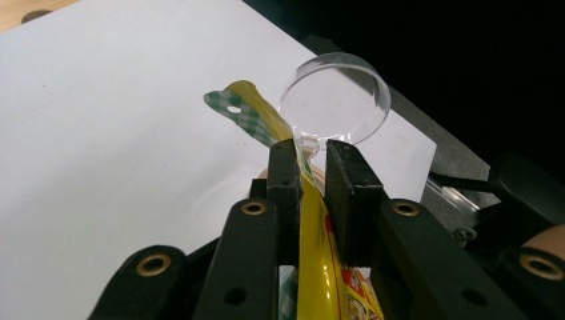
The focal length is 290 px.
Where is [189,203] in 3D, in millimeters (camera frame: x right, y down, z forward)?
(-93, 43, 290)

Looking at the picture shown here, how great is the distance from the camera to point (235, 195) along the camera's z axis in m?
0.311

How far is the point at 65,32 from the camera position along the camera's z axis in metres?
0.326

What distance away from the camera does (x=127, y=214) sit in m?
0.266

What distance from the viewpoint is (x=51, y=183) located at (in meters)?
0.255

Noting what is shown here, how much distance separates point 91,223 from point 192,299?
242mm

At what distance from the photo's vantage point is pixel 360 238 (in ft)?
0.269

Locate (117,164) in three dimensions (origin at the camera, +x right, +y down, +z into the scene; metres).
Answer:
(-0.161, 0.004, 0.282)

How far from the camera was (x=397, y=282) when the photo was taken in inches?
2.83

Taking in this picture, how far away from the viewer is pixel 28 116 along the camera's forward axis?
27.3 cm

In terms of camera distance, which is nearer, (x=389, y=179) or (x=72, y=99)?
(x=72, y=99)

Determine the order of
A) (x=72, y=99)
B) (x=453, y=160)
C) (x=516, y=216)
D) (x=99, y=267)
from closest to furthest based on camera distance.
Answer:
(x=99, y=267), (x=72, y=99), (x=516, y=216), (x=453, y=160)

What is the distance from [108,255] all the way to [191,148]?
5.02 inches

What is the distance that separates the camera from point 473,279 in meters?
0.052

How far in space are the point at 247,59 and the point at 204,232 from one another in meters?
0.247

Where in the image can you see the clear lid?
(333, 100)

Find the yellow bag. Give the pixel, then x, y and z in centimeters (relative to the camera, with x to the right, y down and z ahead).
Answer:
(313, 260), at (0.9, 2.8, 8.2)

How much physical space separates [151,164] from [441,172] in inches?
58.40

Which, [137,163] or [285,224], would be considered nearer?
[285,224]
